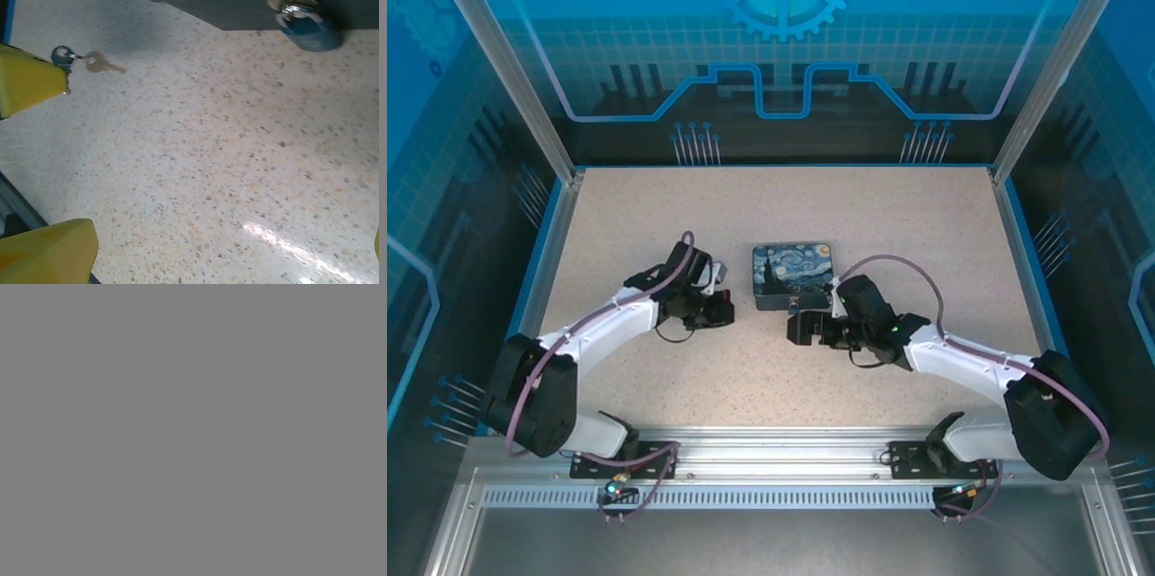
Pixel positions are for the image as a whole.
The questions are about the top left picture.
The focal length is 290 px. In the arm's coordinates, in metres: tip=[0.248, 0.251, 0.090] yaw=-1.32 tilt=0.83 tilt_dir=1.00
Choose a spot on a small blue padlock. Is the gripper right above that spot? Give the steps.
Small blue padlock: pixel (309, 26)
Spot straight below the gripper: (322, 201)
Offset right in the picture: about 0.009 m, after correcting for the viewing angle (in raw pixels, the point is left of the landing spot)
Offset up in the picture: about 0.087 m
Picture right, in the arm's axes = (cos(yaw), sin(yaw)) = (cos(-1.32), sin(-1.32)) = (0.248, -0.969)
Picture up, in the arm's axes = (-sin(yaw), cos(yaw)) = (0.969, 0.248)
Move = offset right * picture right + offset up * picture up = 0.009 * (0.248, -0.969) + 0.087 * (0.969, 0.248) = (0.087, 0.013) m
New position = tip + move = (0.248, 0.251) + (0.087, 0.013) = (0.335, 0.264) m
Length of the move = sqrt(0.087^2 + 0.013^2) = 0.088 m
Lined up (within 0.02 m)? 0.088 >= 0.02, so no
